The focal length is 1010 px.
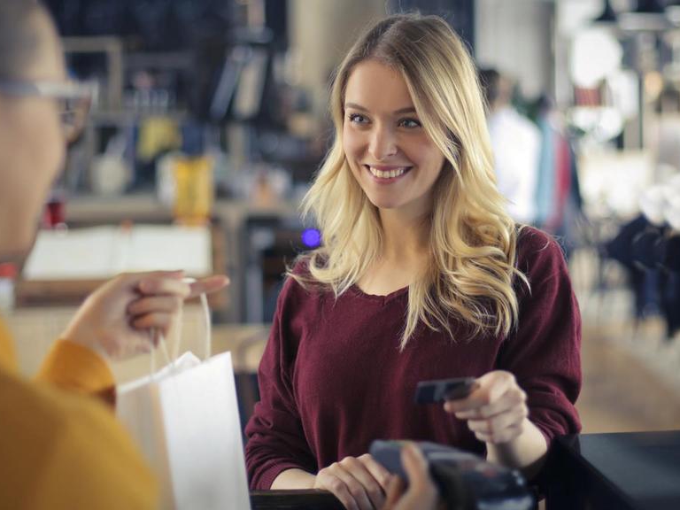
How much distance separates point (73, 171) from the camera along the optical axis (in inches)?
306

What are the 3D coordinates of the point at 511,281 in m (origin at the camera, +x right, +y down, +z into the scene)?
(0.28, 0.04, 1.68)

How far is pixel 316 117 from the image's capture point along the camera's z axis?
9913 mm

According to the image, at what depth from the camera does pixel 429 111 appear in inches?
66.3

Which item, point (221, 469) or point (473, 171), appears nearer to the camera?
point (221, 469)

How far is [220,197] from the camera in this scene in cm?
650

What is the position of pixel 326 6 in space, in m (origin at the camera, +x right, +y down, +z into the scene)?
(-0.14, -2.54, 10.30)

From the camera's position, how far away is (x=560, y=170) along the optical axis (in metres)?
7.92

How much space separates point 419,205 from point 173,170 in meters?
3.70

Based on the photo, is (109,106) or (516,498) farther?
(109,106)

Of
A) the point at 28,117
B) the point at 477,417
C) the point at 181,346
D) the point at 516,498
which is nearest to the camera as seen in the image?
the point at 28,117

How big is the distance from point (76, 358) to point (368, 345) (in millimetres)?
742

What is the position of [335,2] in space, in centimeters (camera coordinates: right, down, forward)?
(-5, -258, 1029)

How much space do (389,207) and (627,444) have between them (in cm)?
63

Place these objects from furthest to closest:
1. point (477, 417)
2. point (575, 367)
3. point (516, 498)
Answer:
point (575, 367) → point (477, 417) → point (516, 498)

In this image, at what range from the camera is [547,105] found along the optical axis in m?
7.99

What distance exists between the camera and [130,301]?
1115 mm

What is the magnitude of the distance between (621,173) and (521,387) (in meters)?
8.27

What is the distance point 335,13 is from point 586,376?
526 centimetres

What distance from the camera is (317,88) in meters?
10.2

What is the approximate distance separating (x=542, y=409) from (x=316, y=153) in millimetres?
7529

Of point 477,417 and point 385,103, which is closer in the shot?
point 477,417

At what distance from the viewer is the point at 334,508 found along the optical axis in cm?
133
